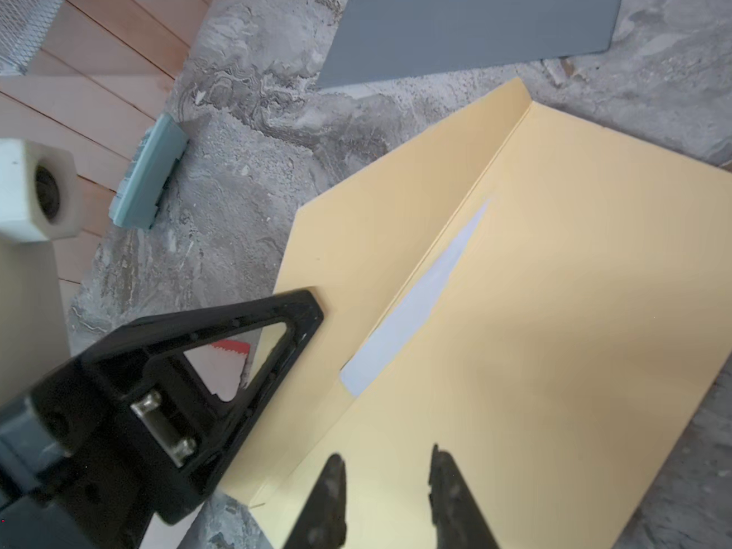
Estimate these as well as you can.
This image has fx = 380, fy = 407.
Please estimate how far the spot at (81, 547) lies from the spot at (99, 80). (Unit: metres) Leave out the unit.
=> 0.604
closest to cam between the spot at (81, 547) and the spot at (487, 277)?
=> spot at (81, 547)
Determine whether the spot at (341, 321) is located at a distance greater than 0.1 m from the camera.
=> Yes.
